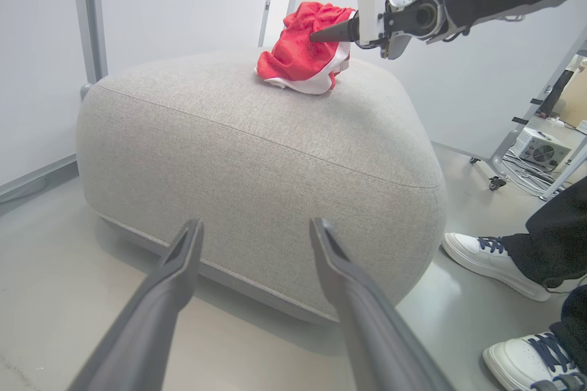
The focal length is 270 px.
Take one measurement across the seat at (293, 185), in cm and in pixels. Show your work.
True size ≈ 51.6 cm
Edges: (76, 158), (446, 205)
Size in the image = √((446 - 76)² + (205 - 158)²) = 373 px
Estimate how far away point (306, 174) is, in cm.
29.7
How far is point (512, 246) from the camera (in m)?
0.62
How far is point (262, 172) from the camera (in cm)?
30.8
